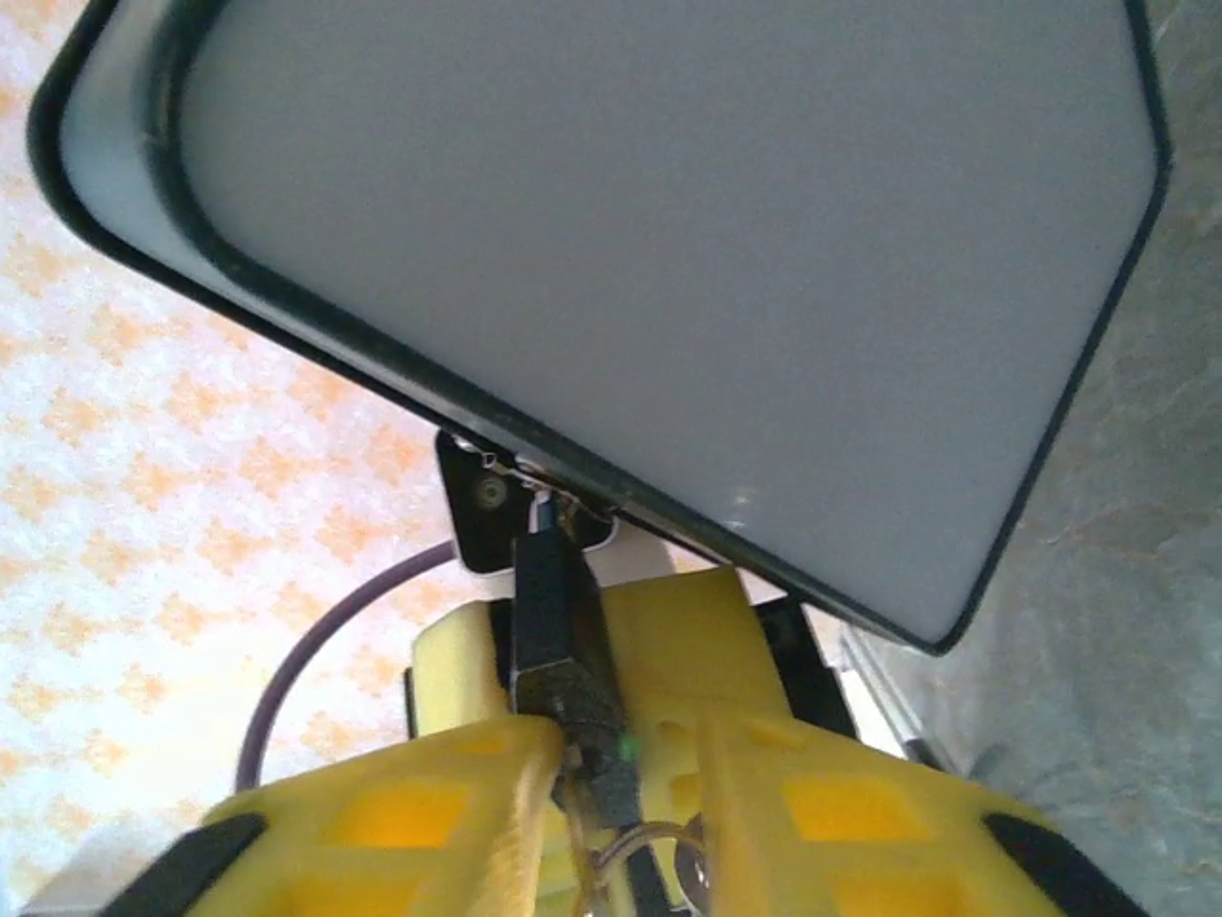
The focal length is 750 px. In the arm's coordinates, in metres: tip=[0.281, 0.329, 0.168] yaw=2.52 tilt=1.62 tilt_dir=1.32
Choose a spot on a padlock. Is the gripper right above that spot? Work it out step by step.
Padlock: at (558, 640)
Going straight down, the gripper lands at: (621, 733)
Offset right in the picture ≈ -0.013 m
Offset up in the picture ≈ -0.007 m (measured in the arm's xy plane; from this camera angle, the point appears above the landing spot)
Picture right, in the arm's axes = (cos(yaw), sin(yaw)) = (cos(2.52), sin(2.52)) = (-0.813, 0.582)
Picture up, in the arm's axes = (-sin(yaw), cos(yaw)) = (-0.582, -0.813)
Move = offset right * picture right + offset up * picture up = -0.013 * (-0.813, 0.582) + (-0.007) * (-0.582, -0.813) = (0.015, -0.002) m
New position = tip + move = (0.281, 0.329) + (0.015, -0.002) = (0.296, 0.327) m
Length of the move = sqrt(0.015^2 + (-0.002)^2) = 0.015 m
Lined up (within 0.02 m)? 0.015 < 0.02, so yes
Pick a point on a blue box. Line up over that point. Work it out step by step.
Blue box: at (667, 249)
Going straight down, the gripper lands at: (621, 733)
Offset right in the picture ≈ -0.048 m (measured in the arm's xy plane; from this camera angle, the point appears right of the landing spot)
Offset up in the picture ≈ -0.032 m (measured in the arm's xy plane; from this camera angle, the point appears above the landing spot)
Picture right, in the arm's axes = (cos(yaw), sin(yaw)) = (cos(2.52), sin(2.52)) = (-0.813, 0.582)
Picture up, in the arm's axes = (-sin(yaw), cos(yaw)) = (-0.582, -0.813)
Move = offset right * picture right + offset up * picture up = -0.048 * (-0.813, 0.582) + (-0.032) * (-0.582, -0.813) = (0.058, -0.002) m
New position = tip + move = (0.281, 0.329) + (0.058, -0.002) = (0.339, 0.327) m
Length of the move = sqrt(0.058^2 + (-0.002)^2) = 0.058 m
Lined up to begin with (within 0.02 m)? 0.058 >= 0.02, so no
